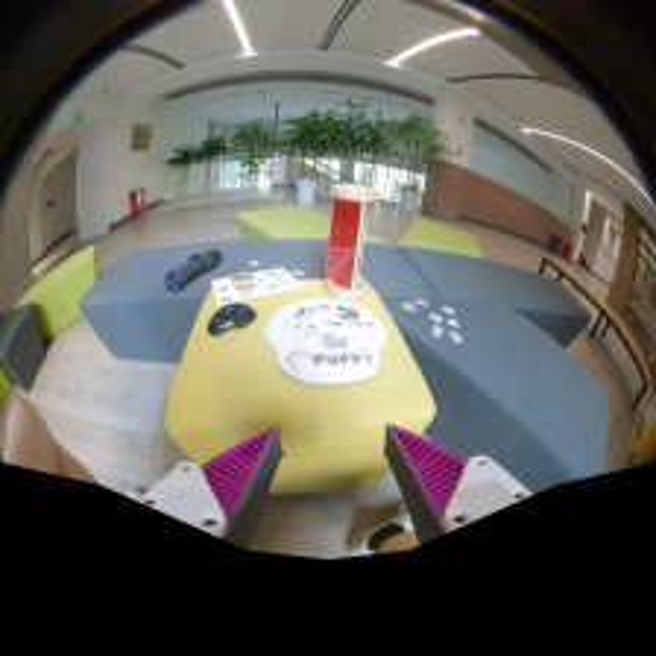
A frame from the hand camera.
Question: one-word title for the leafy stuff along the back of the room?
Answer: Plants

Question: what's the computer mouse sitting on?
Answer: the yellow table or seat

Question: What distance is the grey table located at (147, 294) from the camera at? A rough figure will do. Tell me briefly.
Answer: 2 feet.

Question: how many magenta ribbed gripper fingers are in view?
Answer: two

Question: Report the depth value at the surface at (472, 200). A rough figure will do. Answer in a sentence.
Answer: I'd say 13 feet.

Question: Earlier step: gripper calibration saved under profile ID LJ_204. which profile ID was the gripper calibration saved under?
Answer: LJ_204

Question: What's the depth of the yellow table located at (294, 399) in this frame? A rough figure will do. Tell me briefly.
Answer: 1 foot.

